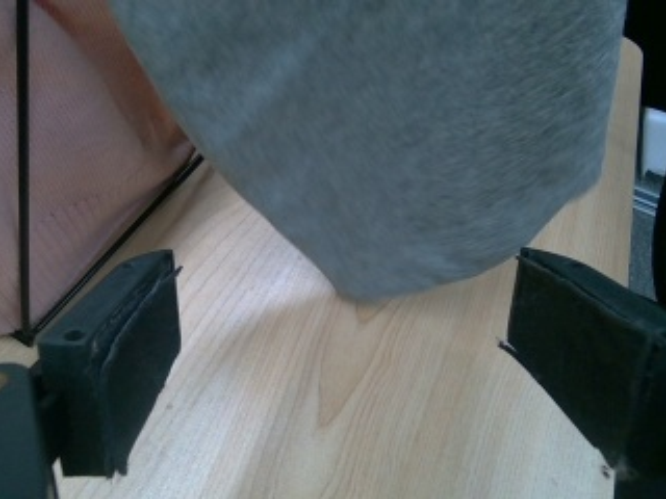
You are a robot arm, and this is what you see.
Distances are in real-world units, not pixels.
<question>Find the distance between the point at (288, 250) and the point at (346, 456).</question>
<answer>4.3 in.</answer>
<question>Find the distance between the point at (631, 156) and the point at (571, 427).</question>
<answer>8.5 in.</answer>
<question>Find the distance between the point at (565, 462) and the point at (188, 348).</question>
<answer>7.1 in.</answer>
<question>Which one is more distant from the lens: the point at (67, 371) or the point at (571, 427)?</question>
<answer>The point at (571, 427).</answer>
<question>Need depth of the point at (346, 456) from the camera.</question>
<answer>7.8 in.</answer>
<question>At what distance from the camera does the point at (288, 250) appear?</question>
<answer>9.9 in.</answer>
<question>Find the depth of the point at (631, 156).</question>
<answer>13.4 in.</answer>
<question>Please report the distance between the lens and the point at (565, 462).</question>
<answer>8.4 in.</answer>
